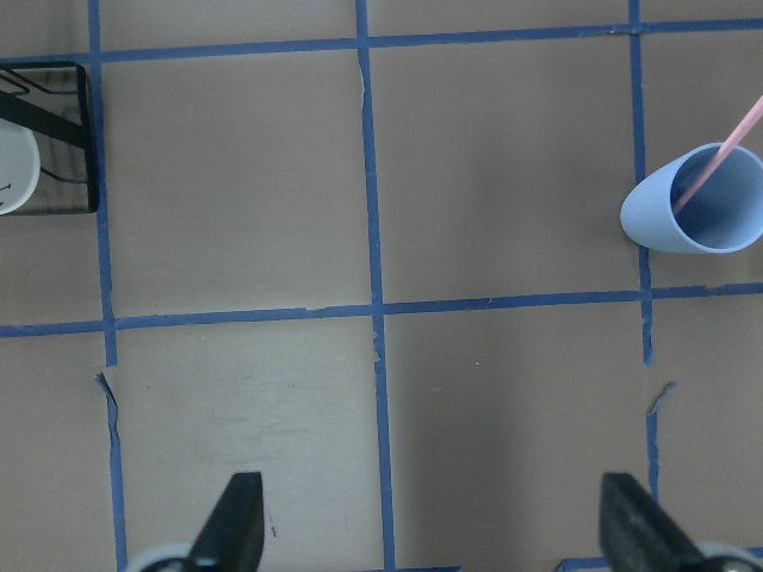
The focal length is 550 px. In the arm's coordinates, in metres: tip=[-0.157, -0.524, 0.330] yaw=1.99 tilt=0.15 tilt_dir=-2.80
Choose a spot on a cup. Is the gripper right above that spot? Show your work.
Cup: pixel (721, 221)
Going straight down, the gripper lands at: (398, 367)
Error right in the image ≈ 0.258 m
Error up in the image ≈ 0.116 m
Image right, in the arm's axes = (cos(yaw), sin(yaw)) = (cos(1.99), sin(1.99)) = (-0.407, 0.913)
Image up, in the arm's axes = (-sin(yaw), cos(yaw)) = (-0.913, -0.407)
Move = error right · image right + error up · image up = 0.258 · (-0.407, 0.913) + 0.116 · (-0.913, -0.407) = (-0.211, 0.188) m
New position = tip + move = (-0.157, -0.524) + (-0.211, 0.188) = (-0.368, -0.336) m
Distance to move = √((-0.211)² + 0.188²) = 0.283 m
Lined up (within 0.02 m)? 0.283 ≥ 0.02, so no
